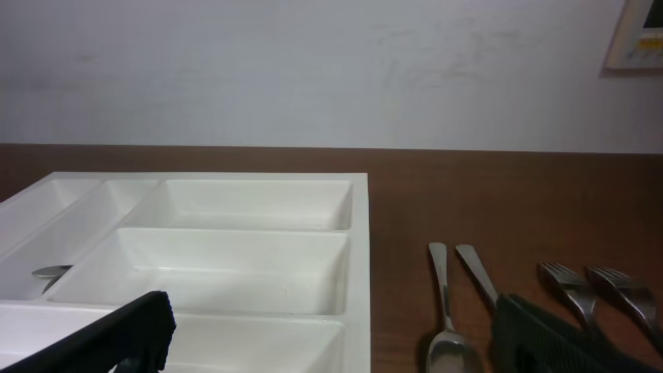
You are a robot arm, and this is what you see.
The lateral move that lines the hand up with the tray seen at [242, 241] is 3.4 inches left.
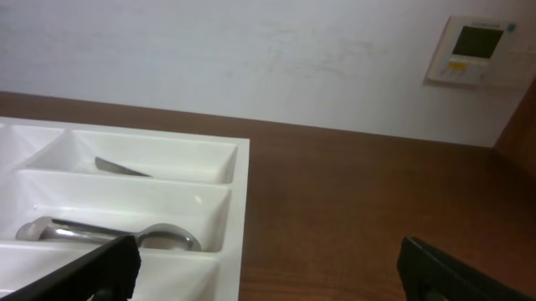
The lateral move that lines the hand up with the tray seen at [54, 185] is 9.7 inches left.
